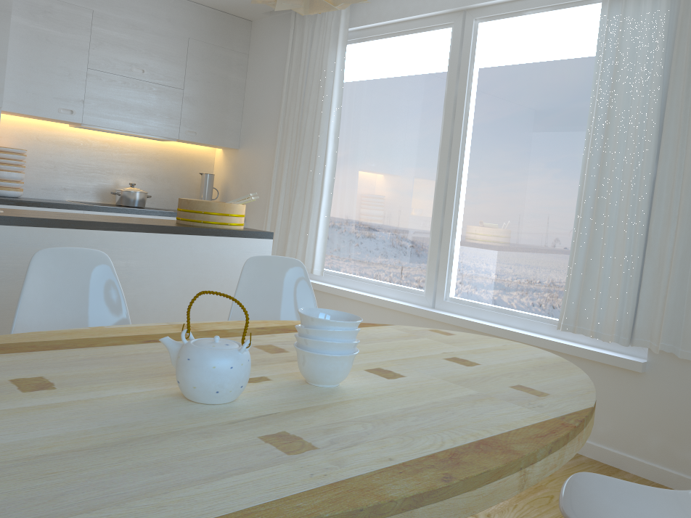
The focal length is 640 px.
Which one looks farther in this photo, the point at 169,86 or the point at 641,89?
the point at 169,86

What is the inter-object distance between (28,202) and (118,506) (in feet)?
13.4

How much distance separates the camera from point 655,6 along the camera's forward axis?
303 cm

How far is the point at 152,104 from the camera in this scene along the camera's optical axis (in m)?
5.10

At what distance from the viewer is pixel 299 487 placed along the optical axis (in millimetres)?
943

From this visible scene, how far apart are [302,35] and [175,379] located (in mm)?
4135

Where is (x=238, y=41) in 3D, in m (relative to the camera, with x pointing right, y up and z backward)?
(-0.95, 1.92, -5.55)

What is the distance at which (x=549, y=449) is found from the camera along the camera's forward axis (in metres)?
1.25

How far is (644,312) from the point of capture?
3.06 m

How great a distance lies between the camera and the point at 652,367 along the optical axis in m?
3.11

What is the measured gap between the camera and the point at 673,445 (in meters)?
3.04

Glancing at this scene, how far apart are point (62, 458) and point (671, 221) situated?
2817 mm

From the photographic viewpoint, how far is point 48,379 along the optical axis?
130cm

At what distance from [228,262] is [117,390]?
2166 mm

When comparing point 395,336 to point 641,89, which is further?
point 641,89

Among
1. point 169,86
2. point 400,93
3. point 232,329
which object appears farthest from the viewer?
point 169,86

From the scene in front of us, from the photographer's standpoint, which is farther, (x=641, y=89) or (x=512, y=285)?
(x=512, y=285)

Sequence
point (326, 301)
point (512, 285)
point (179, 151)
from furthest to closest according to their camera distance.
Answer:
point (179, 151), point (326, 301), point (512, 285)

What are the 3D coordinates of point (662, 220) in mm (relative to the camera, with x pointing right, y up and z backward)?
(1483, 179, -3006)

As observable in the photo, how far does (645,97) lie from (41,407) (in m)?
2.93

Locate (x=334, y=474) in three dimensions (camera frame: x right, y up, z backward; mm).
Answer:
(-17, -327, -1003)

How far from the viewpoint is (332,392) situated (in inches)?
56.3

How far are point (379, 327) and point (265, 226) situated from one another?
313 centimetres
